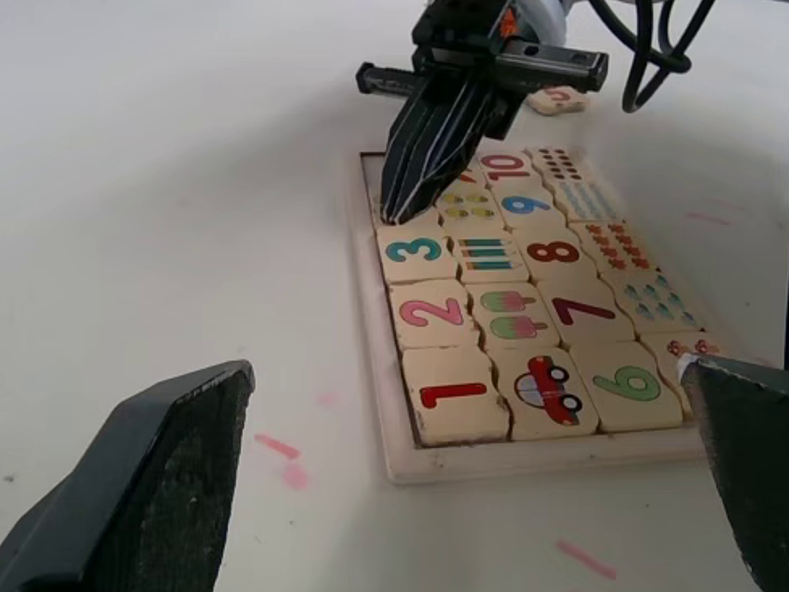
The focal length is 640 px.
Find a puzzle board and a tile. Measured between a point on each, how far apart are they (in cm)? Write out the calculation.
Puzzle board: pixel (529, 329), depth ≈ 22.0 cm
Tile: pixel (458, 403), depth ≈ 19.0 cm
Difference across the image ≈ 3.4 cm
Depth difference = 22.0 − 19.0 = 3.0 cm
Straight-line distance = √(difference across the image² + depth difference²) = √(3.4² + 3.0²) = 4.5 cm
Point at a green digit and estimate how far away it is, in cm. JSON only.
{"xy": [626, 377], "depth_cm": 20.5}
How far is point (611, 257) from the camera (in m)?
0.258
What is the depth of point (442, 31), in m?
0.258
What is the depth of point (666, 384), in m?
0.206
